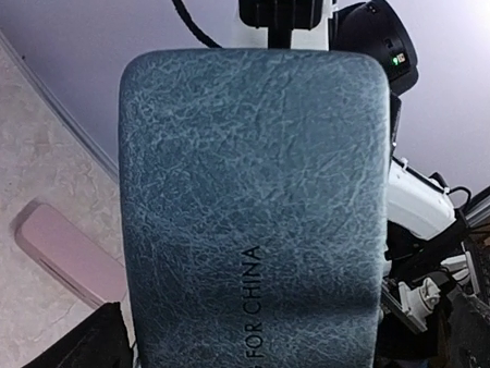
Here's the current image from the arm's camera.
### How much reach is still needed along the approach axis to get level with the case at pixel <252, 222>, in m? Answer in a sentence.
I'd say 0.006 m.

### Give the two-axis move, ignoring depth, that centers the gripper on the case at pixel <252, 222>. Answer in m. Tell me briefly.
About 0.008 m left and 0.032 m up.

